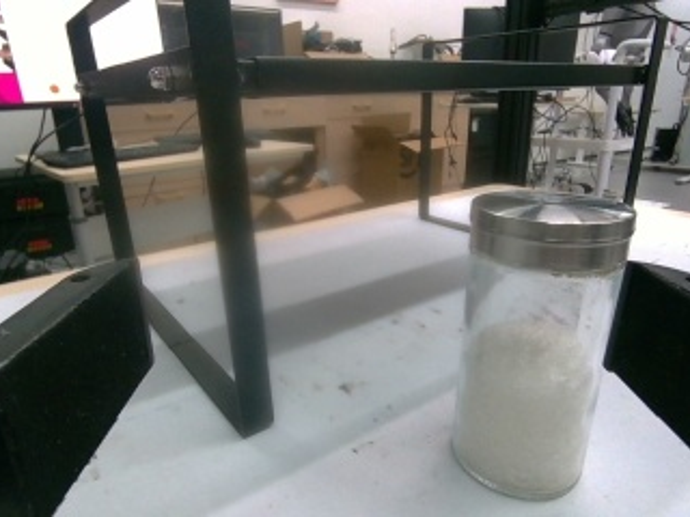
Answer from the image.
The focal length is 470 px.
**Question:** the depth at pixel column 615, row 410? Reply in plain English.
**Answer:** The distance between the lens and pixel column 615, row 410 is 0.21 m.

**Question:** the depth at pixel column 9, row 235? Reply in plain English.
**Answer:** The distance between the lens and pixel column 9, row 235 is 2.01 m.

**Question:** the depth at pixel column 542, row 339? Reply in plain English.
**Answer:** The distance between the lens and pixel column 542, row 339 is 0.14 m.

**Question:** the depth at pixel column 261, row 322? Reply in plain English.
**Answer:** The distance between the lens and pixel column 261, row 322 is 0.18 m.

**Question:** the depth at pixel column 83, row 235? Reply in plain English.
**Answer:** The distance between the lens and pixel column 83, row 235 is 1.50 m.

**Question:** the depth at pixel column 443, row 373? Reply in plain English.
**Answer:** The distance between the lens and pixel column 443, row 373 is 0.24 m.

